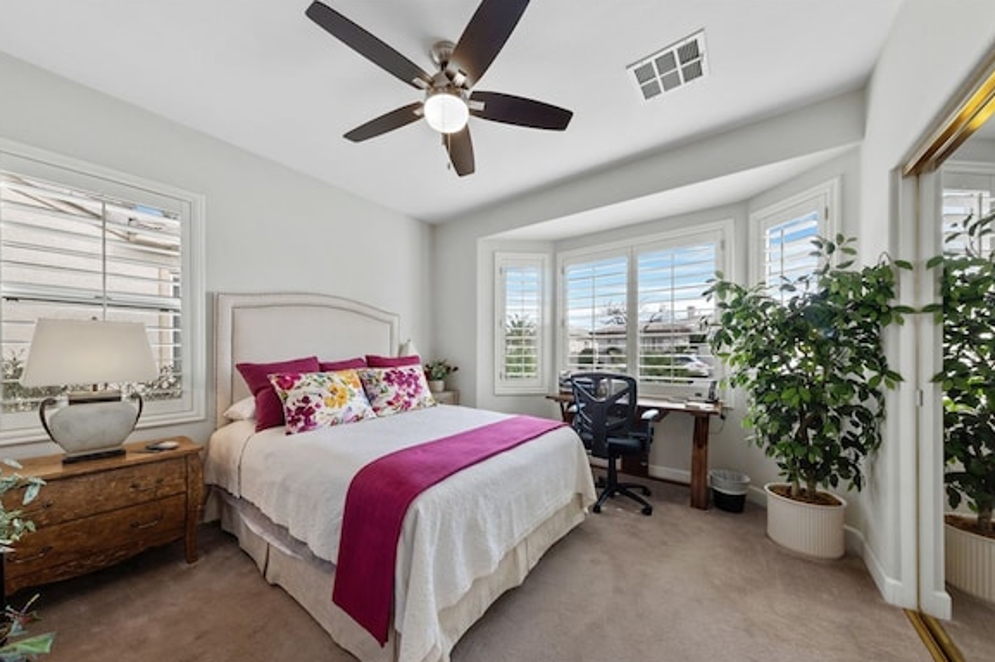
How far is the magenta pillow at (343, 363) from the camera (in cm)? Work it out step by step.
Edges: (319, 368), (366, 362)
Actual size ≈ 38.6 cm
Size in the image = √((366 − 319)² + (368 − 362)²) = 47 px
Focal length ≈ 390 px
Distance from the camera = focal length × actual size / size in the image = 390 × 38.6 / 47 = 320.3 cm
